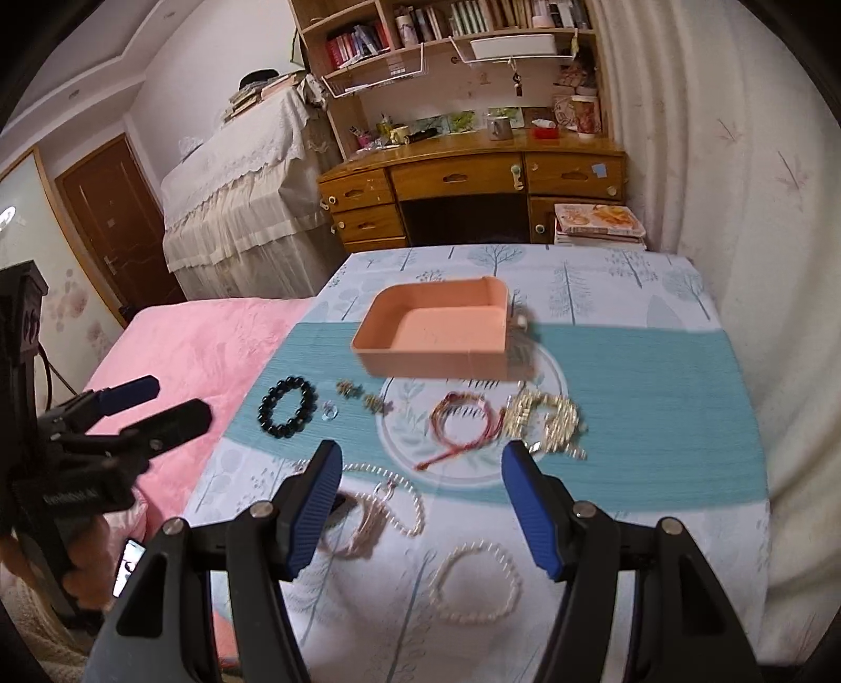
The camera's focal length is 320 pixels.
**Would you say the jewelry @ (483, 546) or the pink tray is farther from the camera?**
The pink tray.

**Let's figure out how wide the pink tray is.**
About 18.1 centimeters across.

